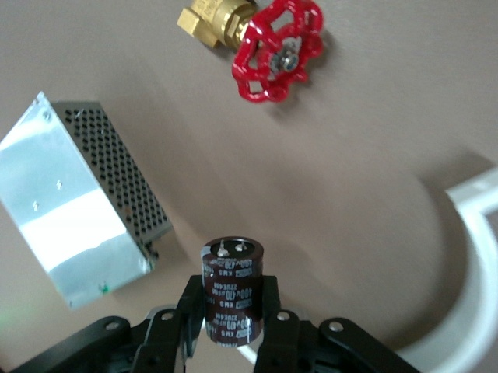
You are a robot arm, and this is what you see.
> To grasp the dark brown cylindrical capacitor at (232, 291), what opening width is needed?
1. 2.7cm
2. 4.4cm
1.
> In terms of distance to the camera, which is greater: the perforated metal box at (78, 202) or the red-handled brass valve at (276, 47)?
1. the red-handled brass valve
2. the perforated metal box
2.
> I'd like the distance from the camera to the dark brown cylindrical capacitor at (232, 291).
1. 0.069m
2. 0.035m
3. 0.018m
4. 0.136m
4.
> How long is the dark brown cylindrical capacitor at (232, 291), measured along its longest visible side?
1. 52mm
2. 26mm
1.
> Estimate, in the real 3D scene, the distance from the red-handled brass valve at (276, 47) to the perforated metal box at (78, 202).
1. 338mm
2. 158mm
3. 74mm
2.
